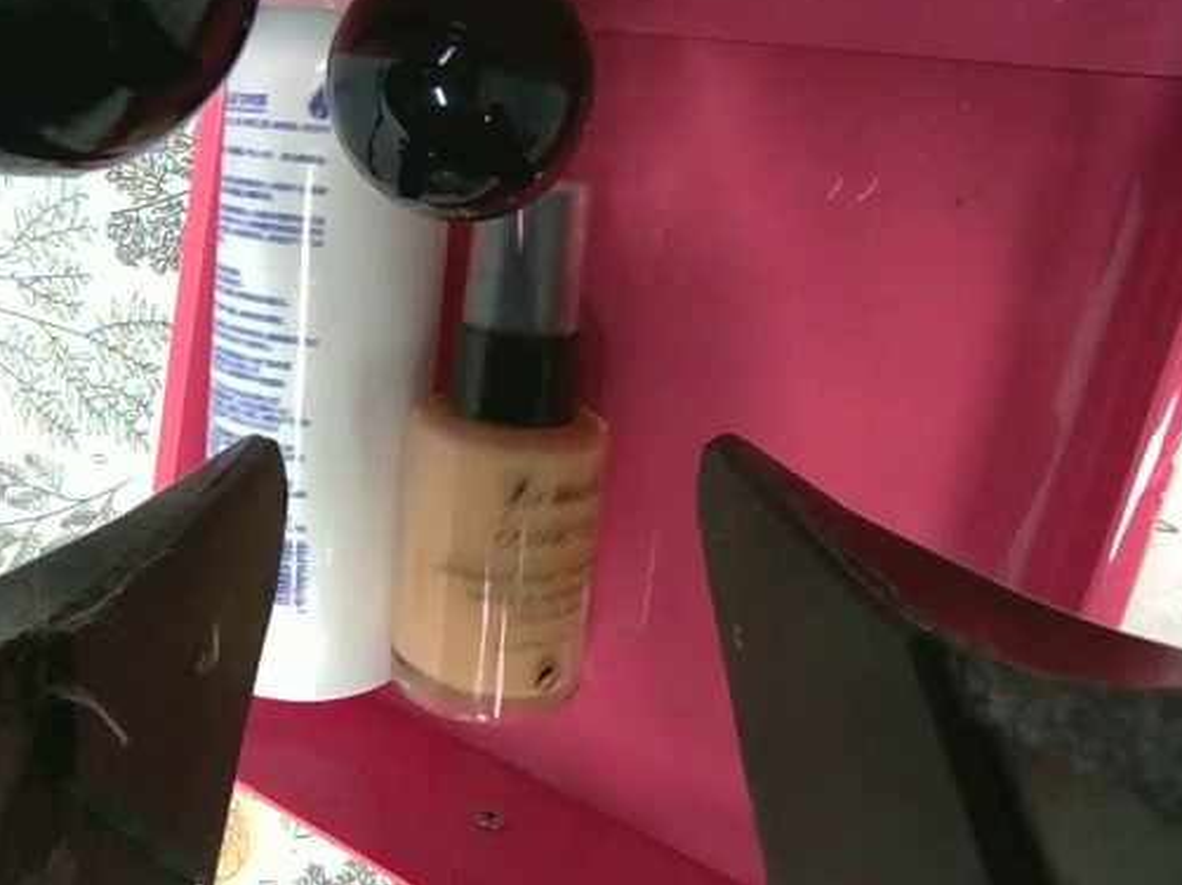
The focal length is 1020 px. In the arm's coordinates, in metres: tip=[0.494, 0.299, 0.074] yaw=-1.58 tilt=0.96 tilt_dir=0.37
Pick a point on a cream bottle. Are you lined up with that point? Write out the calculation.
Cream bottle: pixel (502, 450)
Going straight down, the gripper lands at: (576, 437)
Offset right in the image: about -0.009 m
Offset up in the image: about -0.002 m
Image right, in the arm's axes = (cos(yaw), sin(yaw)) = (cos(-1.58), sin(-1.58)) = (-0.009, -1.000)
Image up, in the arm's axes = (-sin(yaw), cos(yaw)) = (1.000, -0.009)
Move = offset right * image right + offset up * image up = -0.009 * (-0.009, -1.000) + (-0.002) * (1.000, -0.009) = (-0.002, 0.009) m
Target = tip + move = (0.494, 0.299) + (-0.002, 0.009) = (0.492, 0.308) m
Length of the move = sqrt((-0.002)^2 + 0.009^2) = 0.009 m
Lined up (within 0.02 m)? 0.009 < 0.02, so yes
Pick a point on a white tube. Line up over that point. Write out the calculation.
White tube: pixel (328, 257)
Going straight down, the gripper lands at: (576, 437)
Offset right in the image: about -0.038 m
Offset up in the image: about 0.032 m
Image right, in the arm's axes = (cos(yaw), sin(yaw)) = (cos(-1.58), sin(-1.58)) = (-0.009, -1.000)
Image up, in the arm's axes = (-sin(yaw), cos(yaw)) = (1.000, -0.009)
Move = offset right * image right + offset up * image up = -0.038 * (-0.009, -1.000) + 0.032 * (1.000, -0.009) = (0.032, 0.038) m
Target = tip + move = (0.494, 0.299) + (0.032, 0.038) = (0.526, 0.337) m
Length of the move = sqrt(0.032^2 + 0.038^2) = 0.050 m
Lined up before moving (within 0.02 m)? 0.050 >= 0.02, so no
